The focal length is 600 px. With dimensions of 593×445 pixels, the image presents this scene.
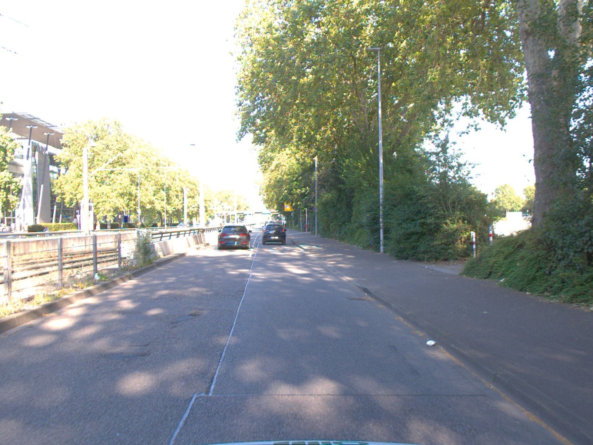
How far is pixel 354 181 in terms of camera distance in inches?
1231

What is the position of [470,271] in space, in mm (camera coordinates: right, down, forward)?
(4448, 1193, 15396)

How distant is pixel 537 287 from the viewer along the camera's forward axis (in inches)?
449

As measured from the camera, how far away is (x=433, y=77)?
16532 millimetres

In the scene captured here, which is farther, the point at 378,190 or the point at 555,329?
the point at 378,190

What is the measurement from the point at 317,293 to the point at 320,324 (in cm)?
440

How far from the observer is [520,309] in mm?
9722

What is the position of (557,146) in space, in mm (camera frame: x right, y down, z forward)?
(4894, -1364, 11272)

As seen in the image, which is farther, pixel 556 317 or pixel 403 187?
pixel 403 187

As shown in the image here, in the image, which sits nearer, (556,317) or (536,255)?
(556,317)

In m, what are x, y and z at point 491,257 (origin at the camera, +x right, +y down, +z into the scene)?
(4.46, 0.77, 13.73)

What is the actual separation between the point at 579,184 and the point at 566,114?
3.97ft

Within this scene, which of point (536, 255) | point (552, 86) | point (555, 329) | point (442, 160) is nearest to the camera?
point (555, 329)

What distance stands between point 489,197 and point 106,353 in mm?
16561

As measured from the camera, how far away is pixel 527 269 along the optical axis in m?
11.8

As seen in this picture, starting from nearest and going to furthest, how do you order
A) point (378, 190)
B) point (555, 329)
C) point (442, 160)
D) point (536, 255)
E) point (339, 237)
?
point (555, 329)
point (536, 255)
point (442, 160)
point (378, 190)
point (339, 237)

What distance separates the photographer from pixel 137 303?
11.6 metres

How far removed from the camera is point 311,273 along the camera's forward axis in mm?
19168

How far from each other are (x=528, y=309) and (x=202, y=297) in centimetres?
648

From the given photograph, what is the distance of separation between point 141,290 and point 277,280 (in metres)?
4.20

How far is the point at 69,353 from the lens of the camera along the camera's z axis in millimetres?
7164

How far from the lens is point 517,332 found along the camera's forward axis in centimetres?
785

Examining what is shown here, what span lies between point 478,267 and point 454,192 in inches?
186
